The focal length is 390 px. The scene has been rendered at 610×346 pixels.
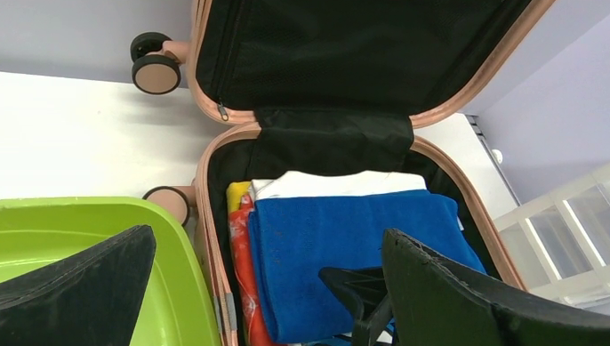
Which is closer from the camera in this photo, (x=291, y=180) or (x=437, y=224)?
(x=291, y=180)

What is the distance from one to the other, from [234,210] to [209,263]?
114 mm

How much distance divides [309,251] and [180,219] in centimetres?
14.2

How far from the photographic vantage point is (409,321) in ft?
0.380

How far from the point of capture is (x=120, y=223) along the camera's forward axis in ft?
1.243

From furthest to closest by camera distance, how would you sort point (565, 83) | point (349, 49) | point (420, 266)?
point (565, 83), point (349, 49), point (420, 266)

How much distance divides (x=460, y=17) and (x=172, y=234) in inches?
16.18

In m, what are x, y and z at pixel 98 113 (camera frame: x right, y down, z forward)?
(-0.270, -0.078, 0.487)

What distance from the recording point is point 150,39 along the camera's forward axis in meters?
0.433

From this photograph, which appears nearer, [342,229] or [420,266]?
[420,266]

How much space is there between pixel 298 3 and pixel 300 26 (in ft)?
0.085

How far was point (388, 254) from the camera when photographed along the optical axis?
139 mm

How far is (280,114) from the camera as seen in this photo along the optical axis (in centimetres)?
48.1

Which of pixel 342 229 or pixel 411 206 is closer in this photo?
pixel 342 229

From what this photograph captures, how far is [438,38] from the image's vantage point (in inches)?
19.33

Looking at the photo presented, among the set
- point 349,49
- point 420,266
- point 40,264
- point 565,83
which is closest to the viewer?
point 420,266

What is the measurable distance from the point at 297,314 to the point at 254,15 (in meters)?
0.294

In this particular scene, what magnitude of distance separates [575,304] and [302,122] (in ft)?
1.791

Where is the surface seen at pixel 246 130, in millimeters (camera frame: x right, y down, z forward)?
(-67, -49, 441)

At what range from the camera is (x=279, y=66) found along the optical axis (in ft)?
1.455

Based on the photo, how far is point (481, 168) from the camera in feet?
2.800

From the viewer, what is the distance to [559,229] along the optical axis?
0.639 metres

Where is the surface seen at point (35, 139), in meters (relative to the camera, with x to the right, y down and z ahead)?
(-0.316, -0.040, 0.429)
